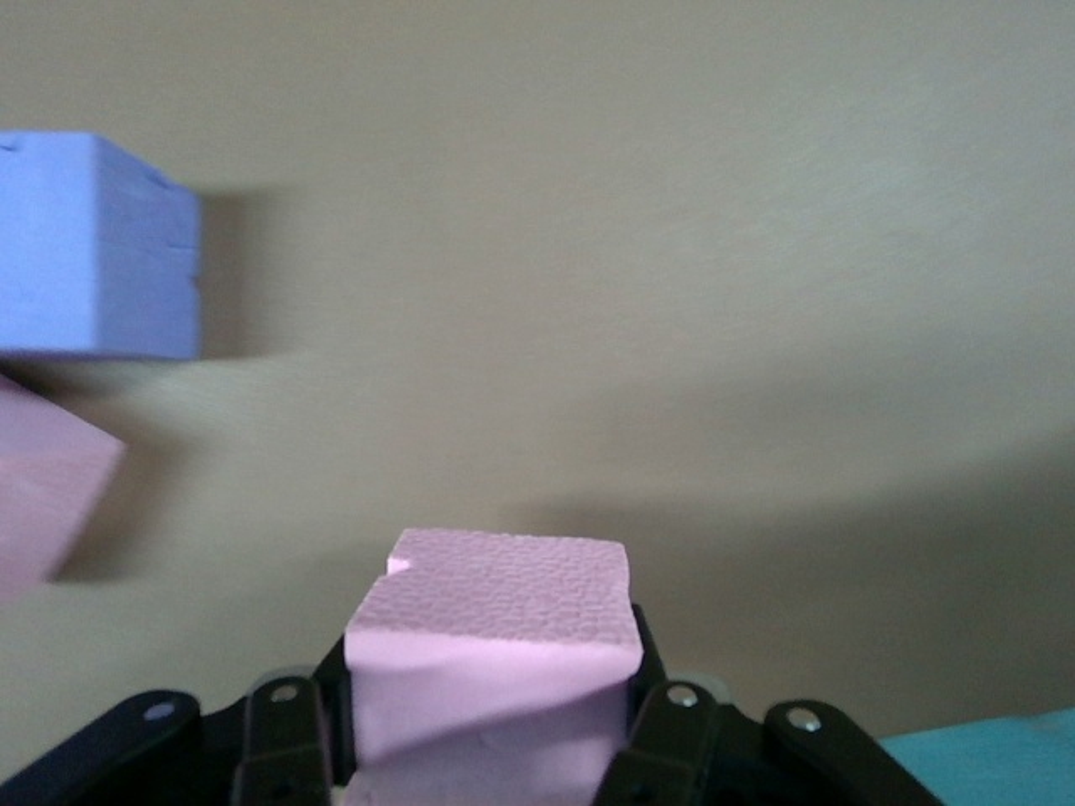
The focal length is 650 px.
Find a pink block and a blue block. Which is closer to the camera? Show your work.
Pink block: pixel (494, 647), depth ~ 12.8 cm
Blue block: pixel (98, 230), depth ~ 17.9 cm
Compare the depths: 12.8 < 17.9
Closer: pink block
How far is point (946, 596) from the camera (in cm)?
25.2
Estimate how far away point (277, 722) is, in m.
0.105
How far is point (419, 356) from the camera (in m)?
0.240
